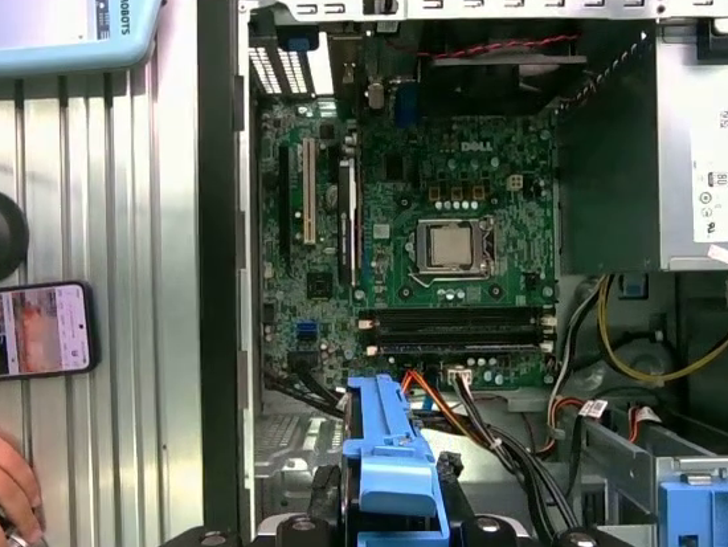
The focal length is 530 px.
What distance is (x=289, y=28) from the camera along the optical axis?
30.2cm

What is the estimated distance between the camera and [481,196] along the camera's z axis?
1.426 ft

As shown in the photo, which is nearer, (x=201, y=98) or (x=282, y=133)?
(x=201, y=98)

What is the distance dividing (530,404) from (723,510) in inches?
6.51

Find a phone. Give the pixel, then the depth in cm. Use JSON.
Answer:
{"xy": [11, 333], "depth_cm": 43.7}

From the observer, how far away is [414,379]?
1.325 ft

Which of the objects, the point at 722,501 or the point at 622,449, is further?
the point at 622,449

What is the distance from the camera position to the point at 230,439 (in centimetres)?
27.7

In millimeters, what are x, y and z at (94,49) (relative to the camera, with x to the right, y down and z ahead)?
(-217, -181, 418)

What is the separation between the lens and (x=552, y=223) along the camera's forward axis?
441mm

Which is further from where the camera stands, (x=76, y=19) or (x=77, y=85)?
(x=77, y=85)

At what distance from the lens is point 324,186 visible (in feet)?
1.43

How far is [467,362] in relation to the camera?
425 mm

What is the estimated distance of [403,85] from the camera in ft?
1.34

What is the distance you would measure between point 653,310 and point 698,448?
149mm

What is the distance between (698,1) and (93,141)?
45.3 centimetres

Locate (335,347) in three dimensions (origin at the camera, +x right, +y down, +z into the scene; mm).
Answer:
(-24, 61, 432)

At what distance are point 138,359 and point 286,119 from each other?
24.3cm
